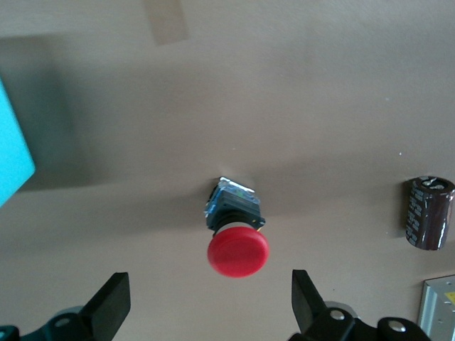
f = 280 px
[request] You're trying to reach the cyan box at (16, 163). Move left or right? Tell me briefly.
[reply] The cyan box? left.
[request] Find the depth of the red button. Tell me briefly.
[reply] Maybe 6.6 inches.
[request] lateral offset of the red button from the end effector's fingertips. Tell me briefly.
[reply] For the red button: 0.6 inches right.
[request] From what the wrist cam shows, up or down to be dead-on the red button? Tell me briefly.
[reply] Looks like up.
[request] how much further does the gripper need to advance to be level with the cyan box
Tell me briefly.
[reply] Approx. 1.3 inches.
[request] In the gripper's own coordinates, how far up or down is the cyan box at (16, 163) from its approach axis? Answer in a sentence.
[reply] It's 2.6 inches up.
